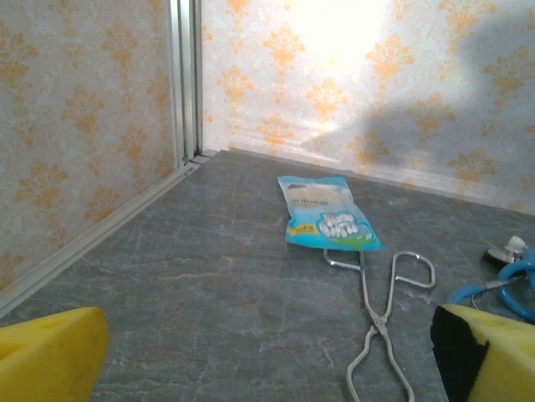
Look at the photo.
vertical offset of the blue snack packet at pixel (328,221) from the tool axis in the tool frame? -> 9.2 cm down
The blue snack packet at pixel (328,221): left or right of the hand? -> right
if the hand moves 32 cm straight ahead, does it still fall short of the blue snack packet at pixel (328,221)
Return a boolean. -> false
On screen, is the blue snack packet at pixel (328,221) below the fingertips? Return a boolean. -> false
